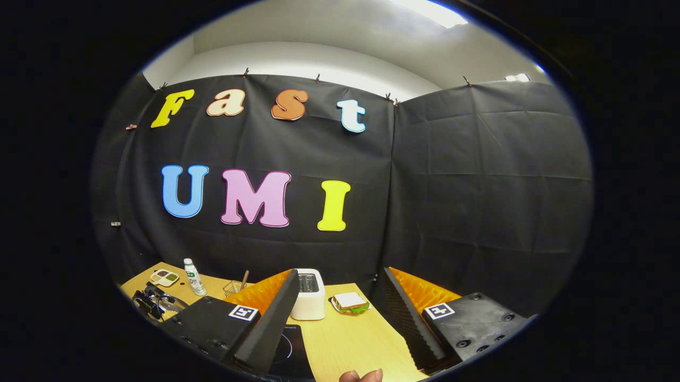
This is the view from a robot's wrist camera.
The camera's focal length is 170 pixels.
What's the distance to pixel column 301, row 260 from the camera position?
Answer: About 86.5 cm from the camera.
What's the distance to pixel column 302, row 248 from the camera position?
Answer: About 87.3 cm from the camera.
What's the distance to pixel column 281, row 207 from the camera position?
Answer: About 84.7 cm from the camera.
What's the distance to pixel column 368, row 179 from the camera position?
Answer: About 106.4 cm from the camera.
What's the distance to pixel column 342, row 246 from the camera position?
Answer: About 96.5 cm from the camera.
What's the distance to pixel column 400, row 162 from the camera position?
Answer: About 110.0 cm from the camera.
